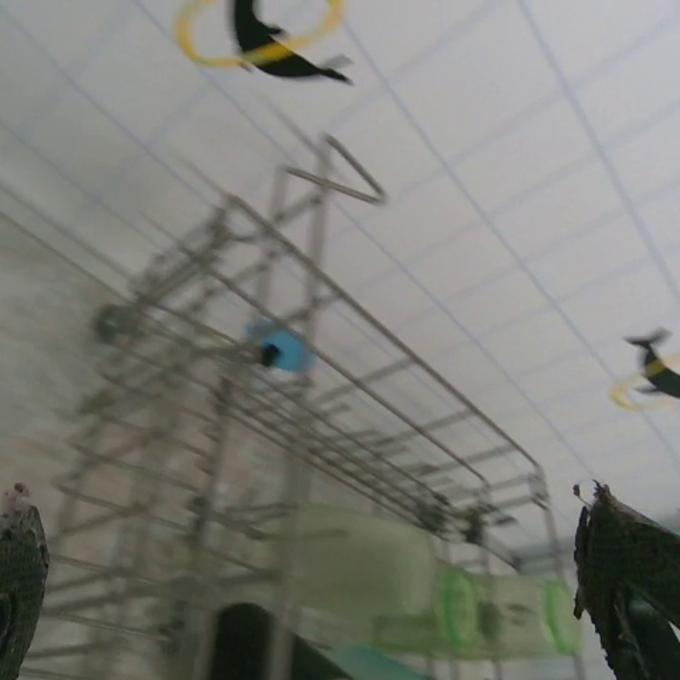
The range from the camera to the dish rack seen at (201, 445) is 0.483 m.
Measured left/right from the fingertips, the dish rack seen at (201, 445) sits 0.093 m left.
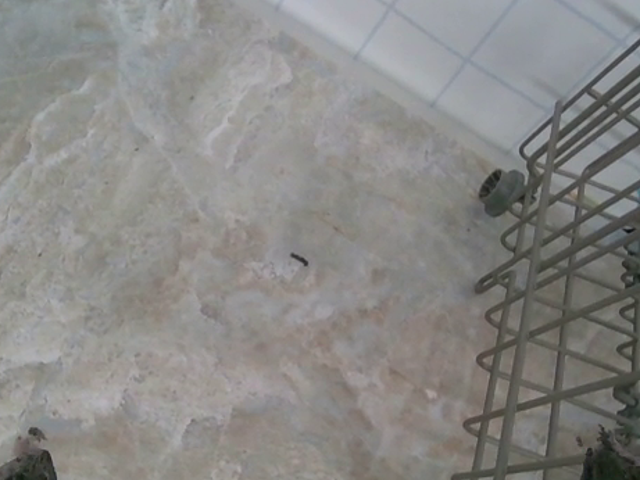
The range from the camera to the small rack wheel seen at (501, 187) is 0.374 m.
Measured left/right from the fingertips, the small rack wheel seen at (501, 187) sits 0.127 m right.
